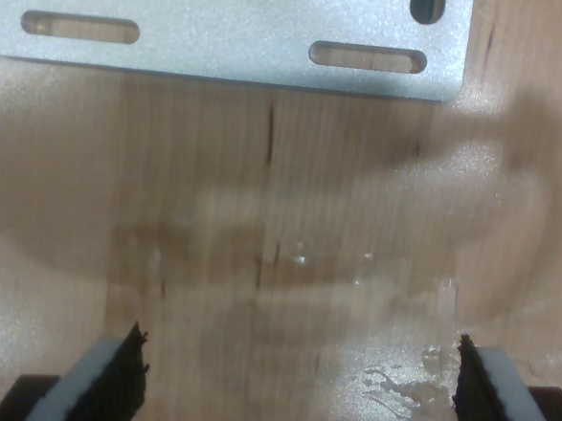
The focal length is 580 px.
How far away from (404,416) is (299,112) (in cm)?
9.5

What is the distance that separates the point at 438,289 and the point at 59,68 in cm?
12.2

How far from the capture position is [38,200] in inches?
6.56

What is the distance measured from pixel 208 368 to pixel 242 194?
5.3 cm

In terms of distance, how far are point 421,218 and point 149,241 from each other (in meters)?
0.078

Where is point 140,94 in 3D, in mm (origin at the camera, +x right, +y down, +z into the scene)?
(-38, -32, 161)

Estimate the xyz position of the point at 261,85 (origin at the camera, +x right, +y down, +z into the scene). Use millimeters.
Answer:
(-5, -34, 160)

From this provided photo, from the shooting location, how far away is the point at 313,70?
0.156 meters

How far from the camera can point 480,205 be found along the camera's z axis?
0.541 feet

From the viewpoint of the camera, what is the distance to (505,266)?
16.8 centimetres

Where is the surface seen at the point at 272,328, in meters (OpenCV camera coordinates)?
(-0.003, 0.035, 0.172)

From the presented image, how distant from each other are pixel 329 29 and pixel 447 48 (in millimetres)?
32

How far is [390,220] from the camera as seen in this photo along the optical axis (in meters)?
0.166

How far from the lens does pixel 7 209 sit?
167 millimetres

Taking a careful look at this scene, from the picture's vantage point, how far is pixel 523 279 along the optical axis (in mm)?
168

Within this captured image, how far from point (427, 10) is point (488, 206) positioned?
0.057 metres

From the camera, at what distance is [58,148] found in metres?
0.164

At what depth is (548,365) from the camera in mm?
171
